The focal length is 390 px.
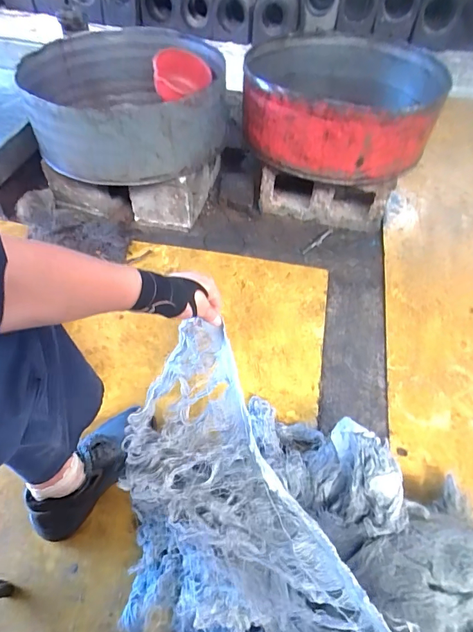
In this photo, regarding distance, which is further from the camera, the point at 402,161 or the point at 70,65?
the point at 70,65

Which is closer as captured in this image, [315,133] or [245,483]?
[245,483]

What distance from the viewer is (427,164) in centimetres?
143.7

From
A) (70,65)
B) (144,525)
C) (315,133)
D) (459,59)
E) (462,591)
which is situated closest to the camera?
(462,591)

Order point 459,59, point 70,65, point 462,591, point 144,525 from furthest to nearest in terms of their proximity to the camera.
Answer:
1. point 459,59
2. point 70,65
3. point 144,525
4. point 462,591

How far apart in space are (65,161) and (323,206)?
738 mm

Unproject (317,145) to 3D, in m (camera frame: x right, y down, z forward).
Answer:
(0.207, -0.434, 0.990)

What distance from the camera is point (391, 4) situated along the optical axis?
219.7 cm

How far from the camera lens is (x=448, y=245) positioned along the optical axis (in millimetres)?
1179

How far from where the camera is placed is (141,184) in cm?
105.0

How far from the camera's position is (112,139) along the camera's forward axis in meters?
0.93

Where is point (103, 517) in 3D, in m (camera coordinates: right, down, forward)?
(-0.237, 0.359, 0.696)

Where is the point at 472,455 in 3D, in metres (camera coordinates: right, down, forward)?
(0.474, 0.280, 0.784)

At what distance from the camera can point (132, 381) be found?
2.907ft

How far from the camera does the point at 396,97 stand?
121.1 centimetres

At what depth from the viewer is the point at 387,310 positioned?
1001mm

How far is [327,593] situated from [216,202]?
42.87 inches

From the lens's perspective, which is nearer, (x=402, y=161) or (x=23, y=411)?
(x=23, y=411)

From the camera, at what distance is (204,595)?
547 millimetres

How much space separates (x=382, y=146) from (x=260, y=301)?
48.9 centimetres

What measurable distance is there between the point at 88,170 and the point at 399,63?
3.172ft

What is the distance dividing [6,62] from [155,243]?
1.17 m

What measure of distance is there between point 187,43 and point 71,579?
4.526ft
